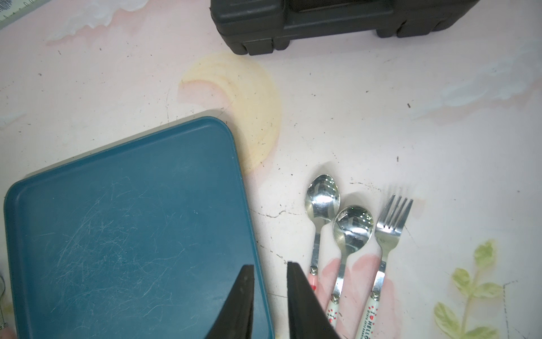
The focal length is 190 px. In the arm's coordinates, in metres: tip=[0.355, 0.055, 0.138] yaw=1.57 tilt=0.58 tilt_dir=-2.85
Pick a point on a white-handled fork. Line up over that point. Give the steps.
White-handled fork: at (390, 224)
Going straight down, the gripper lands at: (290, 224)
Offset right in the picture: about 0.104 m
Offset up in the picture: about 0.006 m
Picture right, in the arm's axes = (cos(yaw), sin(yaw)) = (cos(1.57), sin(1.57)) = (0.001, 1.000)
Picture up, in the arm's axes = (-sin(yaw), cos(yaw)) = (-1.000, 0.001)
Move = offset right * picture right + offset up * picture up = 0.104 * (0.001, 1.000) + 0.006 * (-1.000, 0.001) = (-0.006, 0.104) m
Goal = tip + move = (0.355, 0.055) + (-0.006, 0.104) = (0.349, 0.159) m
Length of the move = sqrt((-0.006)^2 + 0.104^2) = 0.104 m
Lined up before moving (within 0.02 m)? 0.104 >= 0.02, so no
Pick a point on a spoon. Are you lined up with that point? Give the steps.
Spoon: at (322, 198)
Going straight down, the gripper lands at: (290, 224)
Offset right in the picture: about 0.034 m
Offset up in the picture: about 0.030 m
Picture right, in the arm's axes = (cos(yaw), sin(yaw)) = (cos(1.57), sin(1.57)) = (0.001, 1.000)
Picture up, in the arm's axes = (-sin(yaw), cos(yaw)) = (-1.000, 0.001)
Move = offset right * picture right + offset up * picture up = 0.034 * (0.001, 1.000) + 0.030 * (-1.000, 0.001) = (-0.030, 0.034) m
Goal = tip + move = (0.355, 0.055) + (-0.030, 0.034) = (0.325, 0.089) m
Length of the move = sqrt((-0.030)^2 + 0.034^2) = 0.045 m
Lined up (within 0.02 m)? 0.045 >= 0.02, so no
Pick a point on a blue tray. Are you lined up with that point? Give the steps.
Blue tray: at (128, 227)
Going straight down, the gripper lands at: (290, 224)
Offset right in the picture: about -0.214 m
Offset up in the picture: about -0.012 m
Picture right, in the arm's axes = (cos(yaw), sin(yaw)) = (cos(1.57), sin(1.57)) = (0.001, 1.000)
Picture up, in the arm's axes = (-sin(yaw), cos(yaw)) = (-1.000, 0.001)
Move = offset right * picture right + offset up * picture up = -0.214 * (0.001, 1.000) + (-0.012) * (-1.000, 0.001) = (0.012, -0.214) m
Goal = tip + move = (0.355, 0.055) + (0.012, -0.214) = (0.367, -0.159) m
Length of the move = sqrt(0.012^2 + (-0.214)^2) = 0.214 m
Lined up (within 0.02 m)? 0.214 >= 0.02, so no
